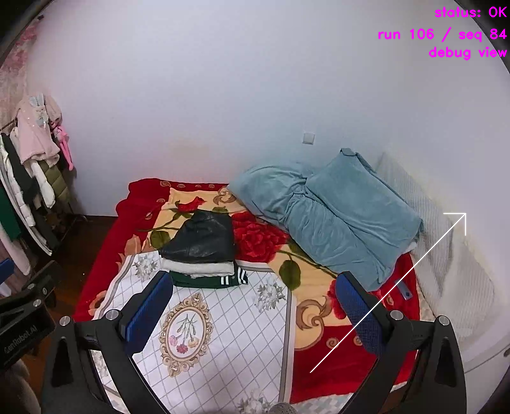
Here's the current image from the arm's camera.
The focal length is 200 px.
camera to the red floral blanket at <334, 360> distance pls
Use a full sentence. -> The camera is separated from the red floral blanket at <334, 360> by 62.7 cm.
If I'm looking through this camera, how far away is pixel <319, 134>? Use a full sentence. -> The z-distance from the camera to pixel <319, 134> is 135.2 cm.
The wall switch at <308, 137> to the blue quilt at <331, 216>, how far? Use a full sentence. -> In the real scene, the wall switch at <308, 137> and the blue quilt at <331, 216> are separated by 67.7 cm, point to point.
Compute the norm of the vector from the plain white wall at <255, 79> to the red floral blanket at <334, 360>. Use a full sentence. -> A string stretched from the plain white wall at <255, 79> to the red floral blanket at <334, 360> would measure 162.7 cm.
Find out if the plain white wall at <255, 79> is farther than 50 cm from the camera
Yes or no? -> Yes.
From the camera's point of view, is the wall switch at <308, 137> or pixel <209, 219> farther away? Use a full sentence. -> Depth comparison of pixel <209, 219> and the wall switch at <308, 137>: the farther is the wall switch at <308, 137>.
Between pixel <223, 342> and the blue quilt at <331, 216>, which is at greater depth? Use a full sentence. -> Measured from the camera, the farther of pixel <223, 342> and the blue quilt at <331, 216> is the blue quilt at <331, 216>.
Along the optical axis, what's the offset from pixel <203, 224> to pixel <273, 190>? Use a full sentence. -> Along the optical axis, pixel <273, 190> lies beyond pixel <203, 224> by 24.3 cm.
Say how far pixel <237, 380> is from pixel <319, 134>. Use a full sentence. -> The real-world distance between pixel <237, 380> and pixel <319, 134> is approximately 158.9 cm.
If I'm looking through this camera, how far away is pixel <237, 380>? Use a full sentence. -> The distance from the camera to pixel <237, 380> comes out to 53.9 cm.
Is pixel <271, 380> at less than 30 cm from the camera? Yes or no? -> No.
